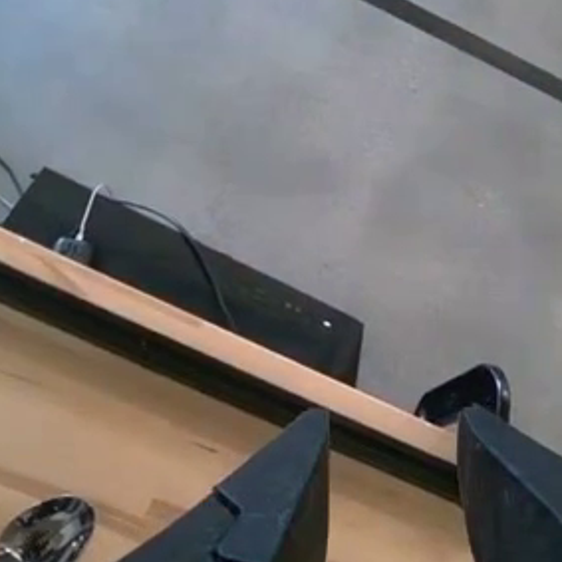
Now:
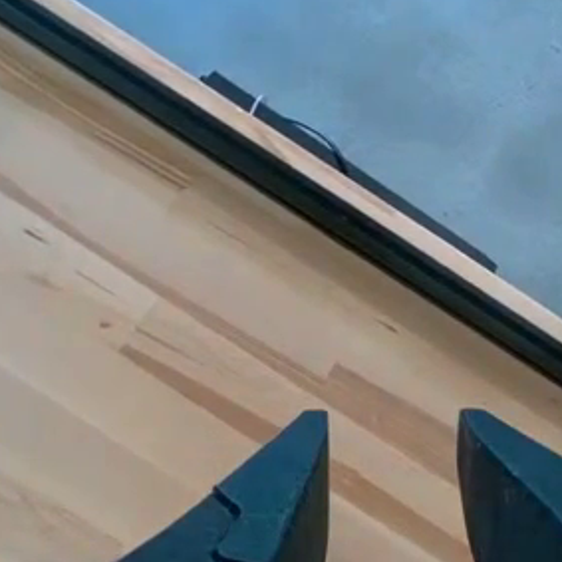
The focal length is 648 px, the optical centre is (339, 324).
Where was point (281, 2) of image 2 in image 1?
[132, 75]
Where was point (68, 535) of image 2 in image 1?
out of view
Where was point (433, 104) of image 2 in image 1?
[299, 158]
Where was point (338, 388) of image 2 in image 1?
[159, 526]
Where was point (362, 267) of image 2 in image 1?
[172, 389]
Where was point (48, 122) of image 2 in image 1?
out of view
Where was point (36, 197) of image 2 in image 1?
out of view
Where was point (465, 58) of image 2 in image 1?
[325, 109]
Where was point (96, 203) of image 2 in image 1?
out of view
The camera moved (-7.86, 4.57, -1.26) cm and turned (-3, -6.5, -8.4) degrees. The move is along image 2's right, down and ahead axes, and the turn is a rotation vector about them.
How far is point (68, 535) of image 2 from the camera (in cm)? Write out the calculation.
In image 1: out of view, so can't triangulate
Estimated depth: about 36.9 cm
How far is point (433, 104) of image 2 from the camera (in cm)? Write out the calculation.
In image 1: (299, 158)
Lens distortion: small
With the camera's turn undone = (299, 158) rotated by (3, 6.5, 8.4) degrees = (400, 122)
Shift in x = 400 - 433 = -33 px
Pixels from centre = 400 - 339 = 61 px
Depth = (focal length * move right - pixels from centre * move ahead) / shift = (648 * (-7.86) - 61 * (-1.26)) / (-33) = (-5093.28 - (-76.86)) / (-33) = -5016.42 / (-33) = 152.0 cm
